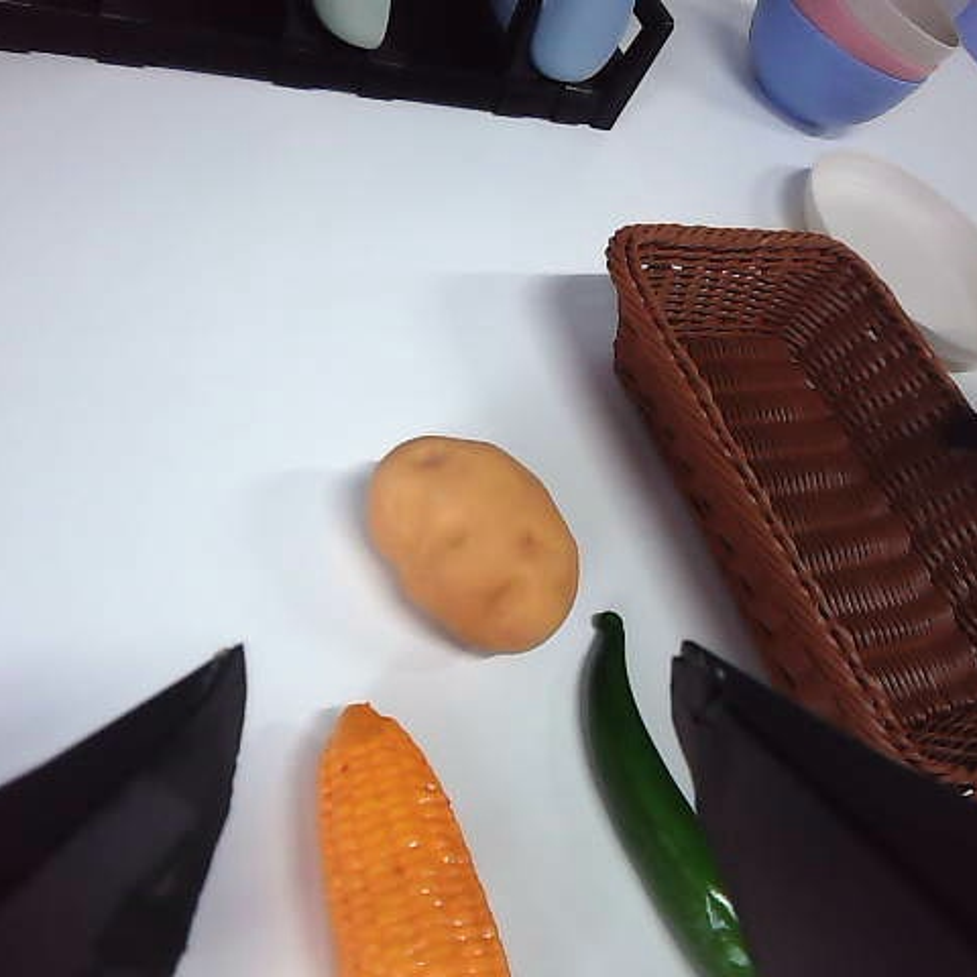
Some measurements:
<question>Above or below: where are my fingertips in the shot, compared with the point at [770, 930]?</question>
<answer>above</answer>
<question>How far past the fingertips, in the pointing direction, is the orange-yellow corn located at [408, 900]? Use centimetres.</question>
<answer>8.8 centimetres</answer>
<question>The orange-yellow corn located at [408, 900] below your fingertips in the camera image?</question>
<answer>yep</answer>
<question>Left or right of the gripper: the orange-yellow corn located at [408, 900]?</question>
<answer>left</answer>
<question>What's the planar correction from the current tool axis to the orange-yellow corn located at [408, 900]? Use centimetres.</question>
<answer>left by 1.5 centimetres; down by 12.7 centimetres</answer>
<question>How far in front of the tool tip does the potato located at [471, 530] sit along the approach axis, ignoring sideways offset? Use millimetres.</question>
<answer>184 millimetres</answer>
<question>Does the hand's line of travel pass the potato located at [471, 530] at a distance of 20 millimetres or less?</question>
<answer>nope</answer>
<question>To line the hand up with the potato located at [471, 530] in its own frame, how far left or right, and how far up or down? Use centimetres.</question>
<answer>right by 0.4 centimetres; down by 5.5 centimetres</answer>
